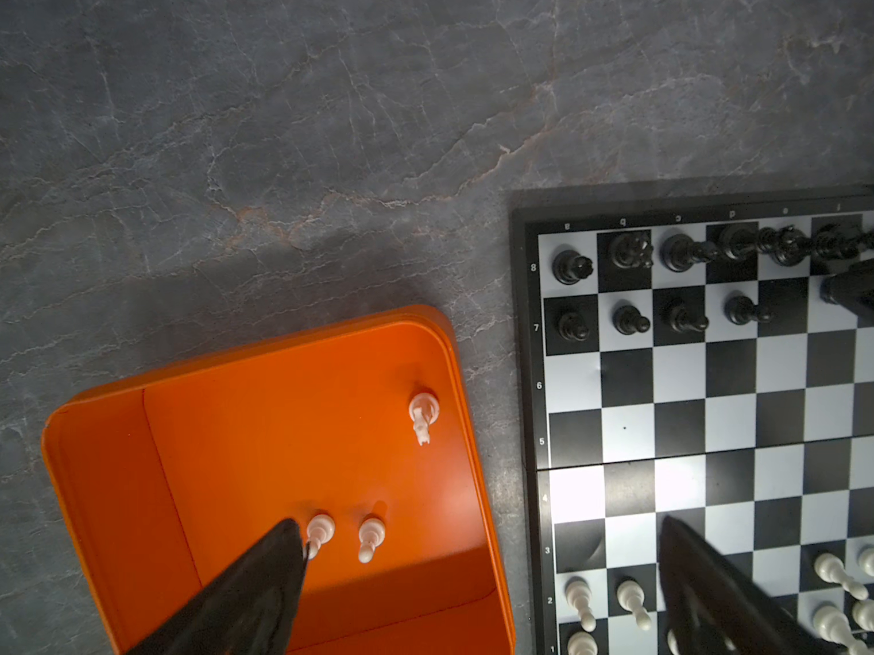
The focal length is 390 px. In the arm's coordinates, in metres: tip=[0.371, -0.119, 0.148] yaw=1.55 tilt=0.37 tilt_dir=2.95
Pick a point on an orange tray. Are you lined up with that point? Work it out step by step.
Orange tray: at (113, 473)
Where the gripper would land: (466, 413)
Offset right in the picture: about -0.178 m
Offset up in the picture: about -0.033 m
Picture right, in the arm's axes = (cos(yaw), sin(yaw)) = (cos(1.55), sin(1.55)) = (0.021, 1.000)
Picture up, in the arm's axes = (-sin(yaw), cos(yaw)) = (-1.000, 0.021)
Move = offset right * picture right + offset up * picture up = -0.178 * (0.021, 1.000) + (-0.033) * (-1.000, 0.021) = (0.029, -0.179) m
Target = tip + move = (0.371, -0.119) + (0.029, -0.179) = (0.400, -0.298) m
Distance to move = sqrt(0.029^2 + (-0.179)^2) = 0.181 m
Lined up (within 0.02 m)? 0.181 >= 0.02, so no
